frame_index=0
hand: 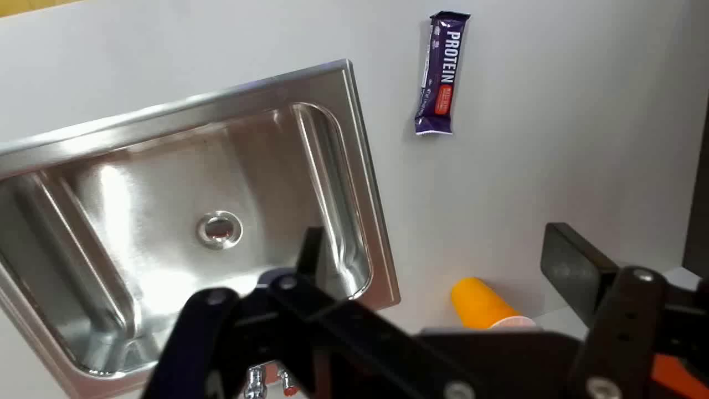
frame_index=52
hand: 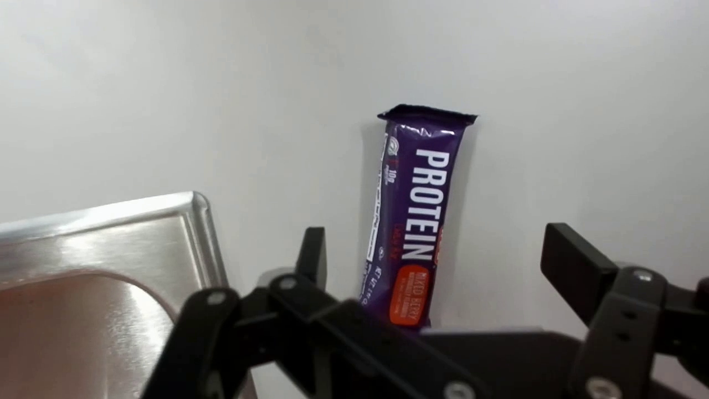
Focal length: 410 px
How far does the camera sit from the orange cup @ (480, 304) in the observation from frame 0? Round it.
About 0.60 metres
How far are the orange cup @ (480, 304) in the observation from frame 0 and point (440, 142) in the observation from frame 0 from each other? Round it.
About 0.25 metres
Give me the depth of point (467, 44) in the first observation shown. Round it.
About 0.49 metres
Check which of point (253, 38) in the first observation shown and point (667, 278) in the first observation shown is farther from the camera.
Point (667, 278) in the first observation shown
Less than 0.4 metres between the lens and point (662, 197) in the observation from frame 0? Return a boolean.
False
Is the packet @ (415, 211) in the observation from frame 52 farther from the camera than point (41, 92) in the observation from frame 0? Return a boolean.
False
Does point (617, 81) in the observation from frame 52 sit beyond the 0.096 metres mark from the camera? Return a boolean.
True
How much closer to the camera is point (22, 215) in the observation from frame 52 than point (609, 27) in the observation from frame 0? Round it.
0.31 metres
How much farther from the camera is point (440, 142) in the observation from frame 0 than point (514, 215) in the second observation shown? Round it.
0.31 metres
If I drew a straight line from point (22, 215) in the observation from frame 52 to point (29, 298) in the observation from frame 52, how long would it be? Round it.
About 0.05 metres
